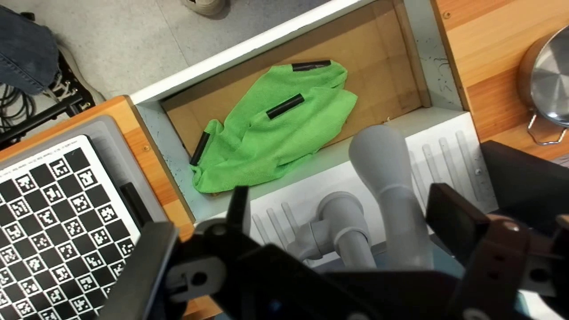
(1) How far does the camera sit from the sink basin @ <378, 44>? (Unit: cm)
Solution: Somewhere near 40.4 cm.
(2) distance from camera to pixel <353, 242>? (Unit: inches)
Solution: Looks like 11.0 in.
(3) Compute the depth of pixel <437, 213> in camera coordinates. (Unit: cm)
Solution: Looks like 14.2 cm.
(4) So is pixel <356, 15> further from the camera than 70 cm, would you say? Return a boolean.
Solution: False
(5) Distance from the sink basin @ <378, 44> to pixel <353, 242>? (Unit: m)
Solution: It's about 0.254 m.
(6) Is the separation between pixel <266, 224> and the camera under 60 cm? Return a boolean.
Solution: True
